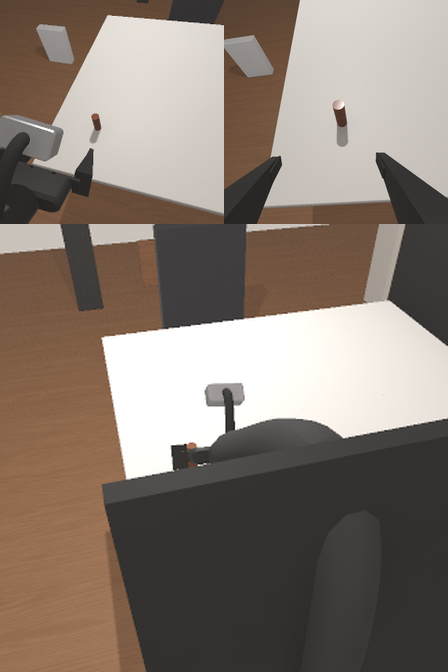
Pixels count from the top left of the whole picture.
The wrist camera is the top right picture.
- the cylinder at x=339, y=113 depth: 30 cm
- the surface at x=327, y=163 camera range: 31 cm
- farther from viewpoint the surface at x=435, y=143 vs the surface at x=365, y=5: the surface at x=365, y=5
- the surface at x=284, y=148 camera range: 34 cm
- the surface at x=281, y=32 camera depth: 236 cm
